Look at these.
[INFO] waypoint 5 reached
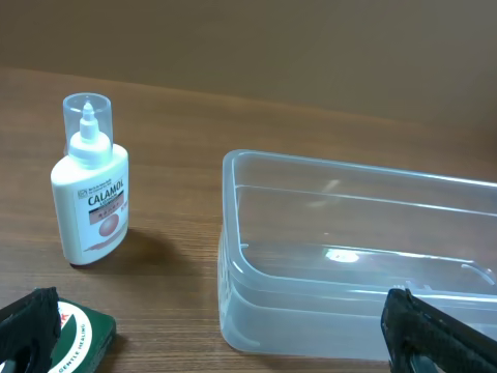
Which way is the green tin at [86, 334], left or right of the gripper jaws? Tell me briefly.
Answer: Left, no doubt.
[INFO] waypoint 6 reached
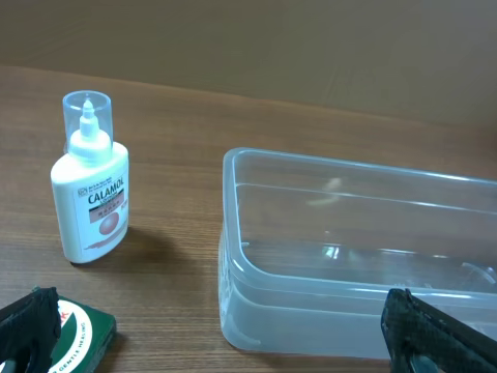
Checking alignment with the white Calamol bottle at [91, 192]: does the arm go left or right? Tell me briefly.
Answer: Left, that's it.
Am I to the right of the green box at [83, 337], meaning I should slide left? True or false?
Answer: True
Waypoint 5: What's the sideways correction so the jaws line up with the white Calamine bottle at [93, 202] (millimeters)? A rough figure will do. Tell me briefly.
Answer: 93mm to the left.
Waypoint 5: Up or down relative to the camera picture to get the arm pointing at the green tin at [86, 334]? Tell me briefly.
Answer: Down, in its own frame.
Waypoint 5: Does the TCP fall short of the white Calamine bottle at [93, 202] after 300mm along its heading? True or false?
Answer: False
